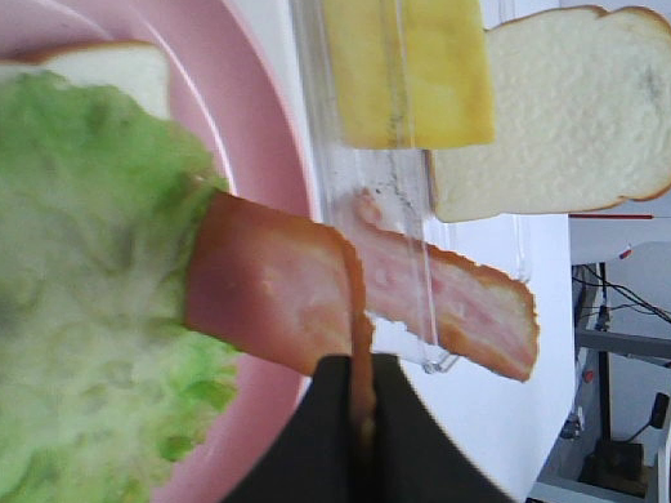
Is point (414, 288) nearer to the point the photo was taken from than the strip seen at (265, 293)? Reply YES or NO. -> NO
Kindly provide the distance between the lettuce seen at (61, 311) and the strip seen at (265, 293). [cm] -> Somewhere around 5.0cm.
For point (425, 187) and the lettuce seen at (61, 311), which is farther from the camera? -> Point (425, 187) is the farther one.
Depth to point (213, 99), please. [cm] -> 20.3cm, roughly.
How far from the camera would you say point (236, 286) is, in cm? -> Close to 17.6cm.
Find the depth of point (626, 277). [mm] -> Somewhere near 3348mm.
